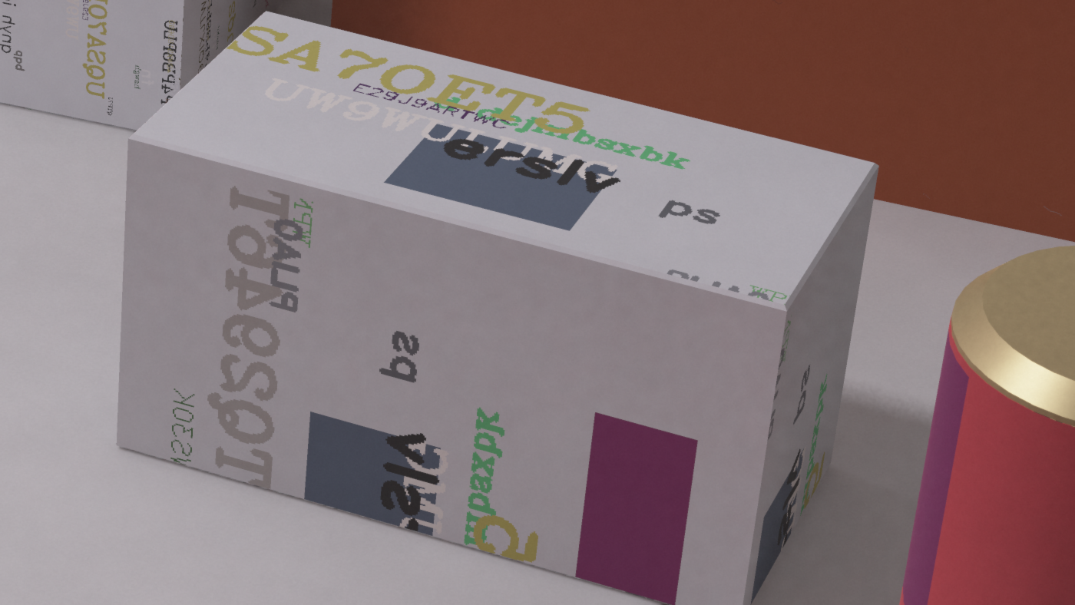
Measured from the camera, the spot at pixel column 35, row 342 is 74.5 centimetres away.
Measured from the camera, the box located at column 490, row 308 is 66.5 centimetres away.
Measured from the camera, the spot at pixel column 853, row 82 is 82.4 centimetres away.
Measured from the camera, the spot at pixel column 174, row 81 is 82.2 centimetres away.
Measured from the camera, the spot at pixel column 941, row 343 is 78.1 centimetres away.
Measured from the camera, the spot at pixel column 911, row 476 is 73.2 centimetres away.
